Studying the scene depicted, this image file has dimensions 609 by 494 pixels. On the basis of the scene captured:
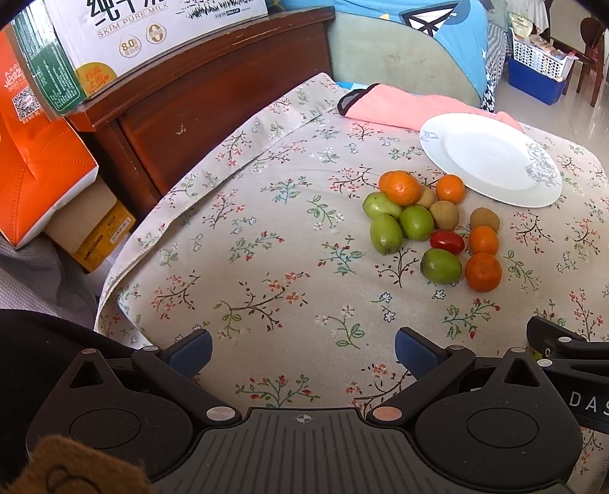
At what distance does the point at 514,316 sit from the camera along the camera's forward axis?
7.29 inches

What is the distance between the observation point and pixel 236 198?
0.323 meters

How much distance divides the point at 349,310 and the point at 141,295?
20.6 centimetres

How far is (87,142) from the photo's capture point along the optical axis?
28.7 centimetres

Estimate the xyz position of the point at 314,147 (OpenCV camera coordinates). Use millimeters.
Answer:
(12, -154, 356)

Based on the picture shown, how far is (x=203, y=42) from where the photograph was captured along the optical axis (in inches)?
9.87

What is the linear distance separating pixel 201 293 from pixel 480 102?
1.877ft

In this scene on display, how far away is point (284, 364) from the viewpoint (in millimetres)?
199

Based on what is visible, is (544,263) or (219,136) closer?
(544,263)

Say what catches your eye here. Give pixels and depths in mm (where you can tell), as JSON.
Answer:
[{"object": "wooden headboard", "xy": [213, 95], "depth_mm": 319}, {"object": "milk carton", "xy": [133, 34]}]

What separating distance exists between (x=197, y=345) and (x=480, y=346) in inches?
7.59

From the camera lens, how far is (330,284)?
234mm

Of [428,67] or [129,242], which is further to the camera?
[428,67]

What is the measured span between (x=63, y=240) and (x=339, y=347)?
420 mm

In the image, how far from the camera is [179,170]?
0.334 m

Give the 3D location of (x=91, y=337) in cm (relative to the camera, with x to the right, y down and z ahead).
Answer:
(-17.6, 6.2, 18.0)

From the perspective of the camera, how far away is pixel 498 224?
0.720 feet

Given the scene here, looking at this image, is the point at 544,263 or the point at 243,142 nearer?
the point at 544,263
